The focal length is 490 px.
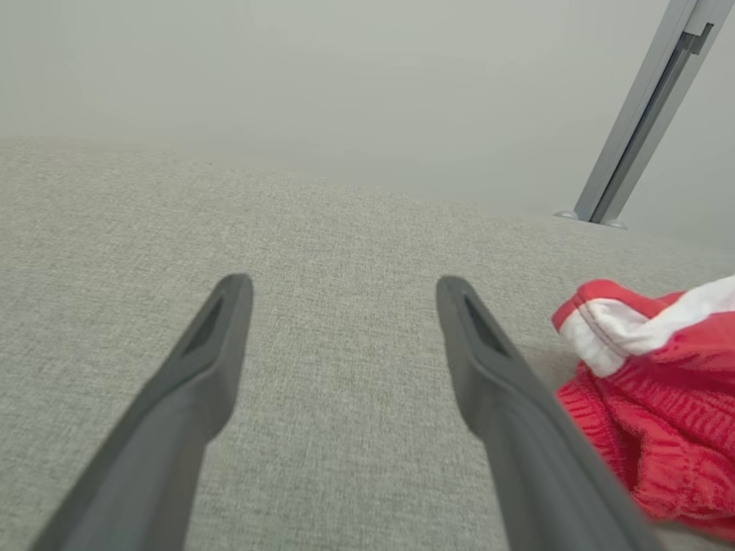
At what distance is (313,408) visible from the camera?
190 mm

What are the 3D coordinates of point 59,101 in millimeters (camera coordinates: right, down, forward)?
(-448, -254, 679)

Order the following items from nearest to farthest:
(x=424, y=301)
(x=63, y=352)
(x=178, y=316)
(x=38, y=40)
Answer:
(x=63, y=352)
(x=178, y=316)
(x=424, y=301)
(x=38, y=40)

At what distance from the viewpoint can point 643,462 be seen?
16.0 cm

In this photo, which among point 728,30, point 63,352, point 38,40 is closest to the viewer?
point 63,352

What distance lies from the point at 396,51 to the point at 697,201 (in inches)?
18.14

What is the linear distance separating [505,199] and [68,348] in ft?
1.962

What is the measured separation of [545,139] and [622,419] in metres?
0.532

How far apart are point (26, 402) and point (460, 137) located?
57.9 centimetres

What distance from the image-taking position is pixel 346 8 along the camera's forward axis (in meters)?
0.569

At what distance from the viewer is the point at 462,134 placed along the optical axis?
639 millimetres

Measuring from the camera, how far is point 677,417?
0.167 meters

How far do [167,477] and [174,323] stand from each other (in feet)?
0.529

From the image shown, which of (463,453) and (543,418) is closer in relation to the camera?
(543,418)

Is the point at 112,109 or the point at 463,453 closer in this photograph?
the point at 463,453

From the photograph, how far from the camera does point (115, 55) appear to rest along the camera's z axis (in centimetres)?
63.2

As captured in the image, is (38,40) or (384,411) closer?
(384,411)

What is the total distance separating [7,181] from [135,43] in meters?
0.406

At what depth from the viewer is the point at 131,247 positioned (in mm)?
257

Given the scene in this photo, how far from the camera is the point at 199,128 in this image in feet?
2.215

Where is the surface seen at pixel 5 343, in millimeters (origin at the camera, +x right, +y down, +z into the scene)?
(-147, 28, 192)

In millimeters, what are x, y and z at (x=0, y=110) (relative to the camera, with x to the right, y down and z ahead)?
(-556, -250, 699)

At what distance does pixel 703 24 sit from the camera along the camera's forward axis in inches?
21.26
